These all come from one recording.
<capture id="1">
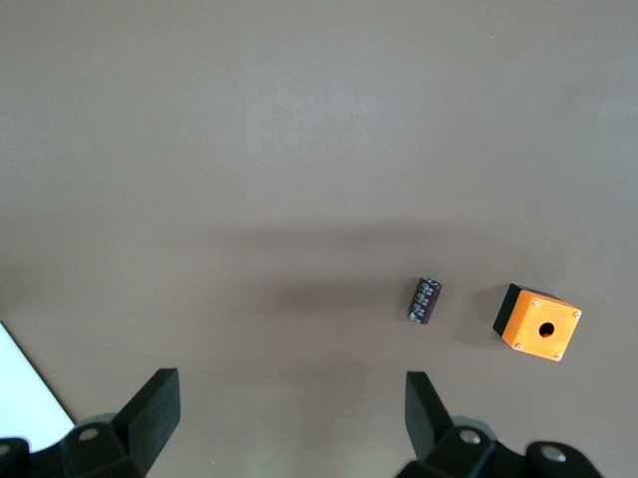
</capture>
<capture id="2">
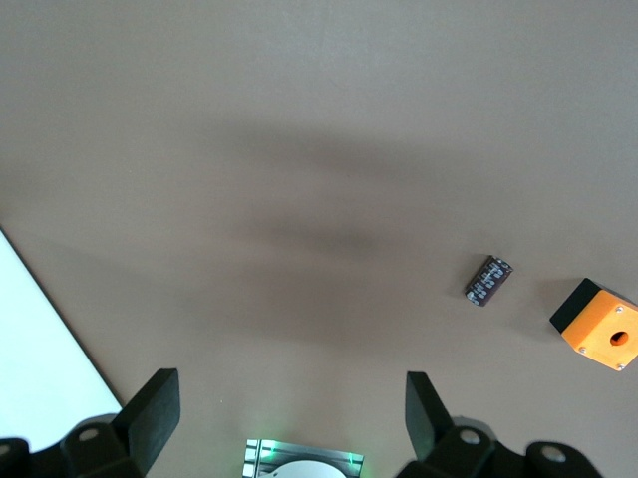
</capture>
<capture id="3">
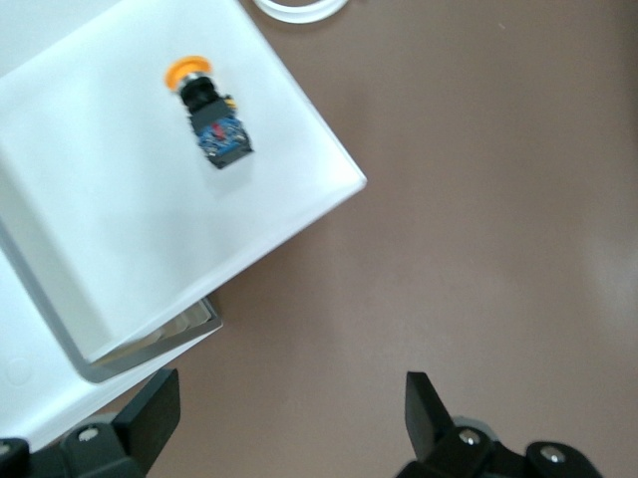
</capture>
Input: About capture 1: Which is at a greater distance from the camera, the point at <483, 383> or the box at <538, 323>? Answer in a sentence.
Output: The point at <483, 383> lies farther out.
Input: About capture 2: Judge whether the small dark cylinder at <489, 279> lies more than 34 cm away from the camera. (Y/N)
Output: Y.
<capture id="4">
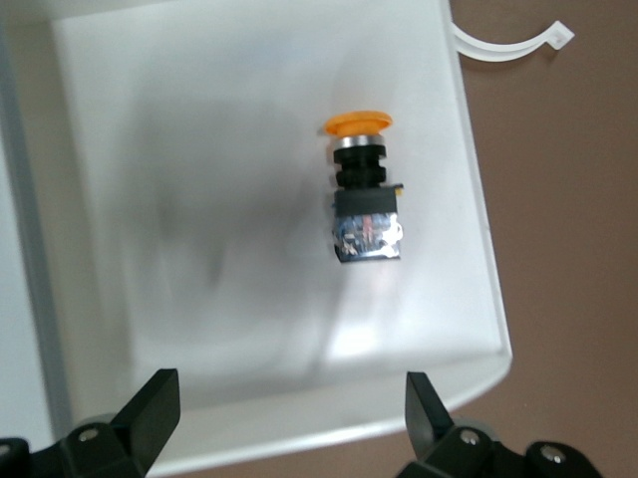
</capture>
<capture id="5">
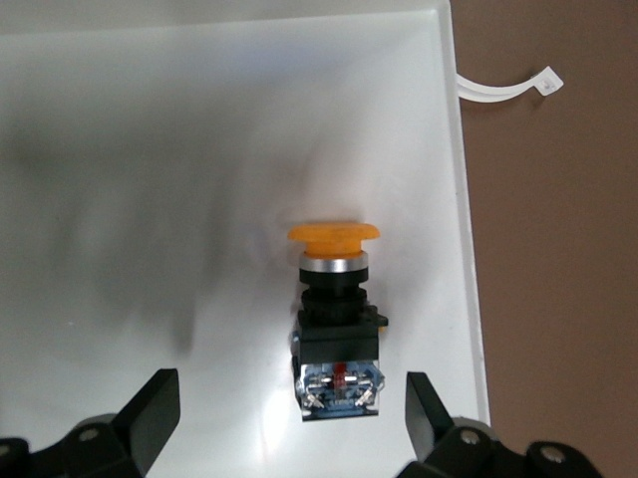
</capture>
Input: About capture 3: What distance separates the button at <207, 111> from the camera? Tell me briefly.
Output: About 28.8 cm.
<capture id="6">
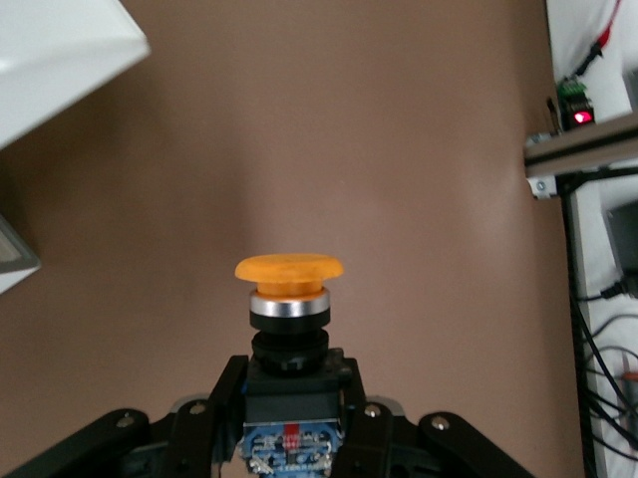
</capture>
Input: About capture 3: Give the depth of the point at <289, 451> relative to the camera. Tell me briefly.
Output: 49.2 cm, roughly.
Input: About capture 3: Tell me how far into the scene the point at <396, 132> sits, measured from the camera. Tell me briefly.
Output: Roughly 51.9 cm.
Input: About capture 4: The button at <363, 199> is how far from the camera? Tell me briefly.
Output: 20.8 cm, roughly.
